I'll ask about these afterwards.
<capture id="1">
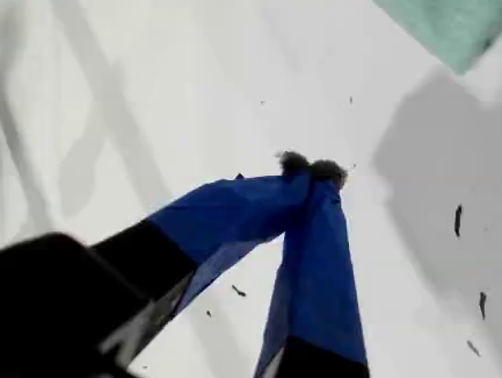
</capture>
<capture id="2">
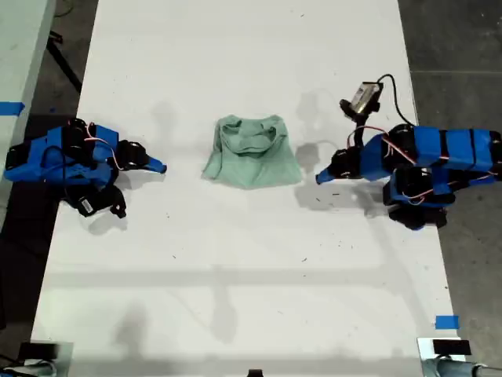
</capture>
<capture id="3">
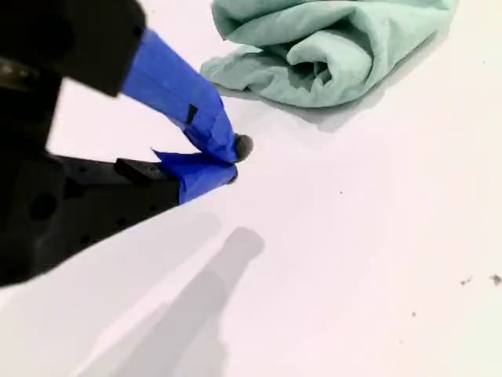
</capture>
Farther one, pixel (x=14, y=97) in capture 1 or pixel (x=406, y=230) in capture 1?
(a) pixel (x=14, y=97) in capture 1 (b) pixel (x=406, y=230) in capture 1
a
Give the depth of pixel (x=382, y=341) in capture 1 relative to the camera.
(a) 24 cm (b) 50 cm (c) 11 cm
a
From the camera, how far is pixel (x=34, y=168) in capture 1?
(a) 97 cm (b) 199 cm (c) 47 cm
c
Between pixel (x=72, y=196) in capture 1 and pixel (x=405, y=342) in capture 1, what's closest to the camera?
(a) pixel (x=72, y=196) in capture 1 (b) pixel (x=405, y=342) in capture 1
b
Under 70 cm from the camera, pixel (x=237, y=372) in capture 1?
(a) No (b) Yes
b
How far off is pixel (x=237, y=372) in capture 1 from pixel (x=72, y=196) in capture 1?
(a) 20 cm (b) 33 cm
a
